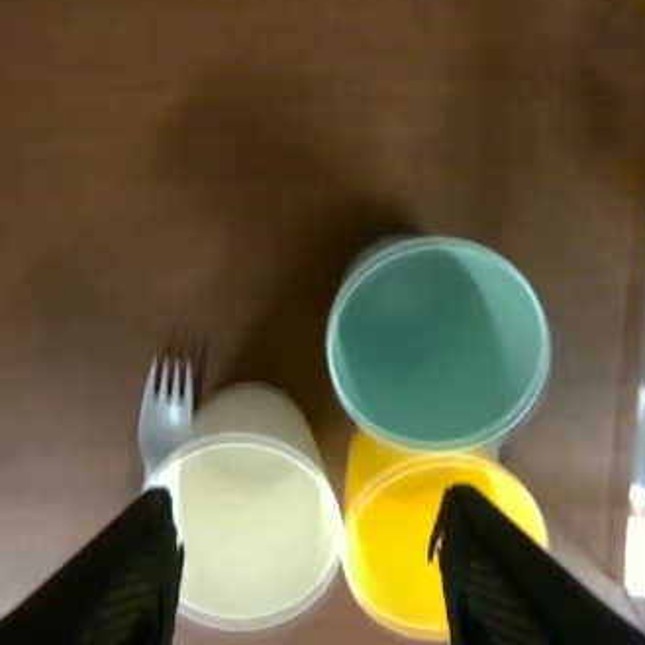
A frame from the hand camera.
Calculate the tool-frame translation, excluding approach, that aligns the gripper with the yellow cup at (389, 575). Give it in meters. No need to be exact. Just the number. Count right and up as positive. (0.03, -0.14)
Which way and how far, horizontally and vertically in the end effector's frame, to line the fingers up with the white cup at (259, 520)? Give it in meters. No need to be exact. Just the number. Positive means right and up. (-0.02, -0.12)
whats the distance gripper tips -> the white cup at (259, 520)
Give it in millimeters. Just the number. 170
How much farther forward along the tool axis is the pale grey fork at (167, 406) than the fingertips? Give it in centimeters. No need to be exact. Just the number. 18
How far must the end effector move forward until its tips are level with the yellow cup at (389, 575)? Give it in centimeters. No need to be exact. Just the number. 11
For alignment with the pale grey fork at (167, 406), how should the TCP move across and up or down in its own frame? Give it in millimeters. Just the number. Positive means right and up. (-71, -111)
